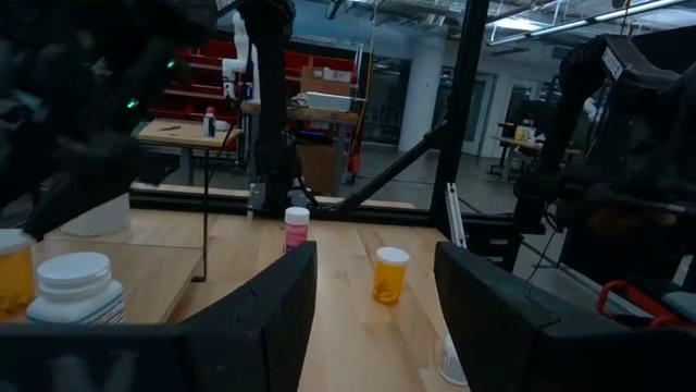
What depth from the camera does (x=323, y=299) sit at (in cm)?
47.3

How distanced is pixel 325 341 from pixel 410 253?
30.6 cm

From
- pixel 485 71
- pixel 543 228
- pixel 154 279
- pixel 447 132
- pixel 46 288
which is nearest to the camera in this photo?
pixel 46 288

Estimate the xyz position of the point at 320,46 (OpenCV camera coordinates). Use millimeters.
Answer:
(-400, -2012, 4621)

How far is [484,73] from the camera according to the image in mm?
4719

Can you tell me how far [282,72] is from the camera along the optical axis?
0.631m

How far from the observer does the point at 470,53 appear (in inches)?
28.14

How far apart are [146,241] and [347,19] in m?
4.833

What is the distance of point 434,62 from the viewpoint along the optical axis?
15.800 feet

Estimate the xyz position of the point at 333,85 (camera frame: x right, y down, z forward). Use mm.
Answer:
(-155, -1019, 3155)

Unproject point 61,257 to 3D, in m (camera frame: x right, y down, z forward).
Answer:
(-0.203, 0.041, 0.245)

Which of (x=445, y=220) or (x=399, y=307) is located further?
(x=445, y=220)

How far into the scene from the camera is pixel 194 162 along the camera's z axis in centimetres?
284.7

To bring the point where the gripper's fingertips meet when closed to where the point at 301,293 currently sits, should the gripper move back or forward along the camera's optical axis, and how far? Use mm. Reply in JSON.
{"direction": "back", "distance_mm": 27}

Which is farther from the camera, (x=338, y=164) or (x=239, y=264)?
(x=338, y=164)

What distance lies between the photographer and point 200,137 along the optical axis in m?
2.192

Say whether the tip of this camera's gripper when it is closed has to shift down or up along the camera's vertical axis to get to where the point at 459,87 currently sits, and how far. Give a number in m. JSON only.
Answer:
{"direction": "up", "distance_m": 0.250}

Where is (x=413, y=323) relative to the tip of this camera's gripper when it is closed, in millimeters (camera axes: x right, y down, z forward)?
(70, 139, 336)

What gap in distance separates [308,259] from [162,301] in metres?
0.335

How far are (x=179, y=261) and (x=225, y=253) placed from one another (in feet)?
0.437

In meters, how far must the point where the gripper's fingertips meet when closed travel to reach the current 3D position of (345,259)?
0.498

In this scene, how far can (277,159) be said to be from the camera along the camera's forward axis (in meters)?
0.697

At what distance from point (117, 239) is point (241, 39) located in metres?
2.252

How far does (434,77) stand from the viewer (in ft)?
15.888

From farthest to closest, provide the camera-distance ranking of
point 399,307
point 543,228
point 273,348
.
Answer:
1. point 543,228
2. point 399,307
3. point 273,348

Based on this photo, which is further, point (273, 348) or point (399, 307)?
point (399, 307)

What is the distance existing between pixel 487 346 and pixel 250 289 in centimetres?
5.2
